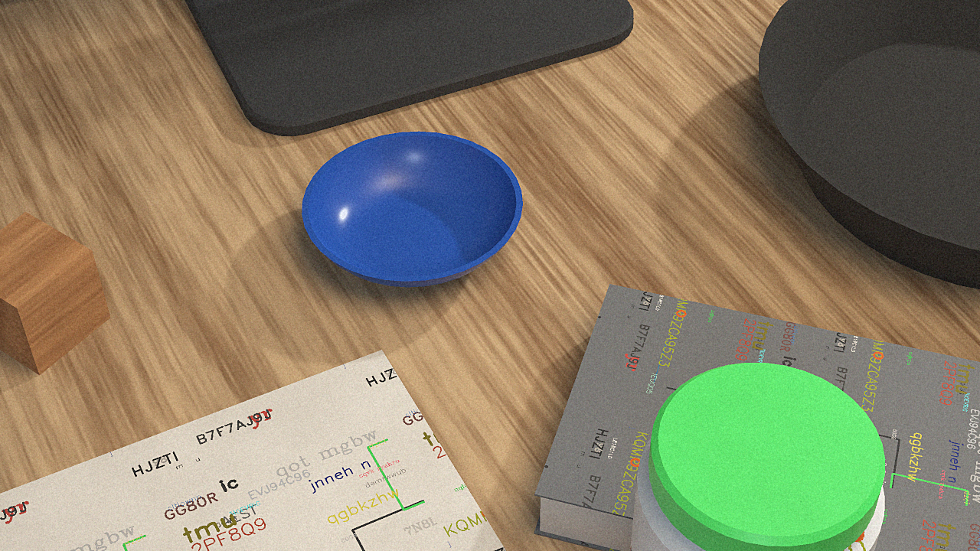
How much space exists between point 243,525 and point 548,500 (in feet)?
0.402

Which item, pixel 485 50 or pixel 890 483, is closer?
pixel 890 483

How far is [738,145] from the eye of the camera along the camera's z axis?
0.765 metres

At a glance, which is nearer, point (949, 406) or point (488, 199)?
point (949, 406)

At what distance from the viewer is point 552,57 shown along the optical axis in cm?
80.7

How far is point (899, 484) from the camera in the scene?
1.917ft

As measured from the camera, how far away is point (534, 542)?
1.963 ft

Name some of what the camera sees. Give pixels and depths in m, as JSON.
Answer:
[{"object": "cube", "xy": [46, 293], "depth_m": 0.643}]

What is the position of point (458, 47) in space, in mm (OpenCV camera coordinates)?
(-16, -120, 808)

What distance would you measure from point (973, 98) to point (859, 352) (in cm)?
21.6

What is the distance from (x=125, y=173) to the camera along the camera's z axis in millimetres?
755

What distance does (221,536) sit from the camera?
60.2cm

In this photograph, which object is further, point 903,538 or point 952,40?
point 952,40

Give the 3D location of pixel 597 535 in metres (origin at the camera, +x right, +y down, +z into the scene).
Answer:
(0.042, 0.101, 0.592)

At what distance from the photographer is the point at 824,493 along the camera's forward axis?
1.417 ft

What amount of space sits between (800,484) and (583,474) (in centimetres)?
16.4

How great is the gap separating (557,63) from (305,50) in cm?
13.4

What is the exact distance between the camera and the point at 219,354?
670mm
